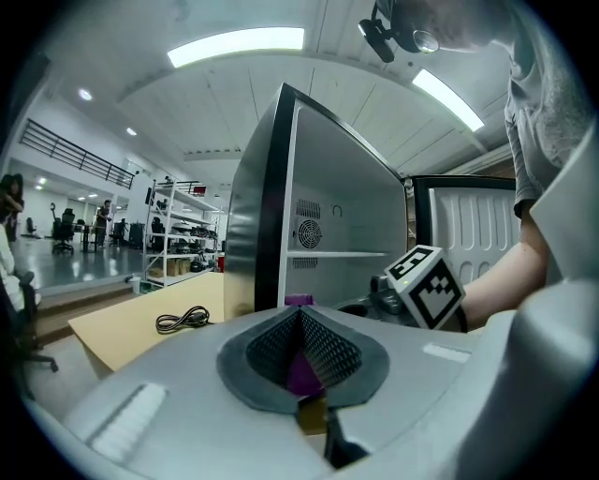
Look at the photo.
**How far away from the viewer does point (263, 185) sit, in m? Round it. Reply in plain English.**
From the lens, point (263, 185) is about 0.12 meters away.

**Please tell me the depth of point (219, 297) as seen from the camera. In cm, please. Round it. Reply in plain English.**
From where the picture was taken, point (219, 297) is about 58 centimeters away.

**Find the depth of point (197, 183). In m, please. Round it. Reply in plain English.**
In this image, the depth of point (197, 183) is roughly 3.59 meters.

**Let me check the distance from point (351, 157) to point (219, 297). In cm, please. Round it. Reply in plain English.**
The real-world distance between point (351, 157) and point (219, 297) is approximately 72 centimeters.

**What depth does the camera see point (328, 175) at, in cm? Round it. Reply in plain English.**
Measured from the camera, point (328, 175) is 34 centimeters away.

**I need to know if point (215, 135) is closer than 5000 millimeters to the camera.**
yep

